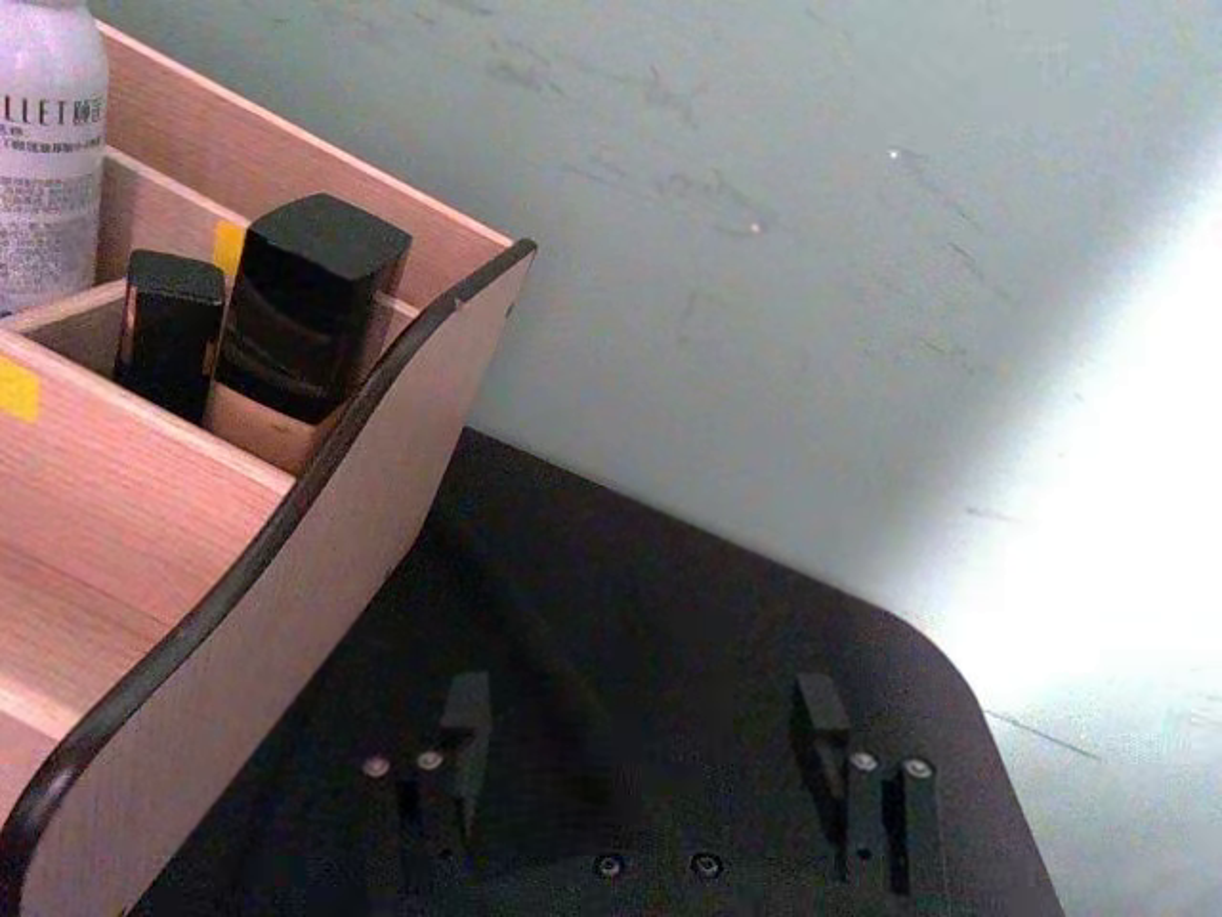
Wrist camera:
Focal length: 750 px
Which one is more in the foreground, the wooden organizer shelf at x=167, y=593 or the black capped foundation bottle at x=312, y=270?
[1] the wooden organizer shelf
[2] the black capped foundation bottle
[2] the black capped foundation bottle
